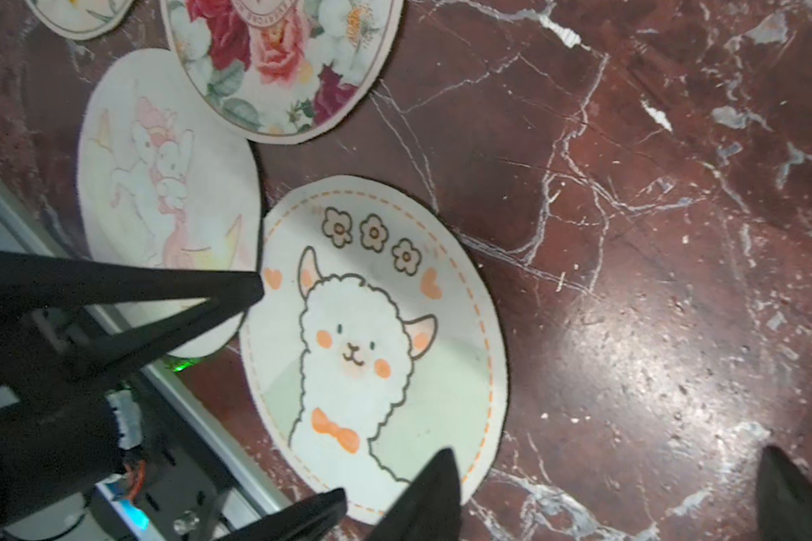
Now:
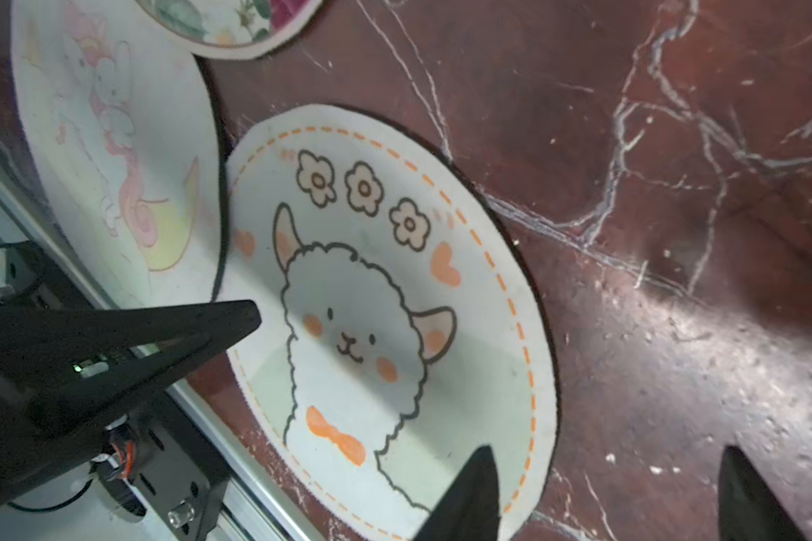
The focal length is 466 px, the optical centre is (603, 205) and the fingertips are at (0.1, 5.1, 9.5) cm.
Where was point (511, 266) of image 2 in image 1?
[477, 282]
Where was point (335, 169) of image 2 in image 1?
[352, 220]
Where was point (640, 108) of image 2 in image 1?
[557, 177]
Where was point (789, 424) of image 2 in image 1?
[653, 373]
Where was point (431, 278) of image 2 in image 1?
[420, 294]
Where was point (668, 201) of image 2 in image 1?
[575, 233]
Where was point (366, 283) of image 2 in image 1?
[370, 302]
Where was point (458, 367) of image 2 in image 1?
[437, 360]
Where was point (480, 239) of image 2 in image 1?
[456, 264]
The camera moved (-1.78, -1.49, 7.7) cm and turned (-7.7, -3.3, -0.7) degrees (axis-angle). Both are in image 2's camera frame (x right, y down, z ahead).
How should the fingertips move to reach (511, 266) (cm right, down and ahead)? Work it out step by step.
Same point in image 1: (477, 282)
Lens distortion: small, but non-square pixels can throw off triangulation
Estimated depth: about 14.7 cm
Right of the camera = (x - centre x) * depth / focal length = (511 - 603) * 14.7 / 466 = -2.9 cm
Down from the camera = (y - centre y) * depth / focal length = (266 - 205) * 14.7 / 466 = 1.9 cm
Offset = (right, down, depth) - fingertips = (-2.9, 1.9, 14.7) - (0.1, 5.1, 9.5) = (-3.0, -3.2, 5.2) cm
Would the fingertips close on that exact spot? no
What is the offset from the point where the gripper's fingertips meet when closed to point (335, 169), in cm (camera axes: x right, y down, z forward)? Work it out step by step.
Same point in image 1: (352, 220)
Lens distortion: small
Corrected for the turn = (352, 220) rotated by (7.7, 3.3, 0.7) degrees = (385, 155)
Shift in x = 385 - 335 = 50 px
Pixels from centre = 385 - 603 = -218 px
Depth = (focal length * move right - pixels from centre * move ahead) / shift = (466 * (-1.78) - (-218) * 7.7) / 50 = (-829.48 - (-1678.6)) / 50 = 849.12 / 50 = 17.0 cm
Right of the camera = (x - centre x) * depth / focal length = (335 - 603) * 17.0 / 466 = -9.8 cm
Down from the camera = (y - centre y) * depth / focal length = (169 - 205) * 17.0 / 466 = -1.3 cm
Offset = (right, down, depth) - fingertips = (-9.8, -1.3, 17.0) - (0.1, 5.1, 9.5) = (-9.9, -6.4, 7.5) cm
Would the fingertips close on that exact spot? no
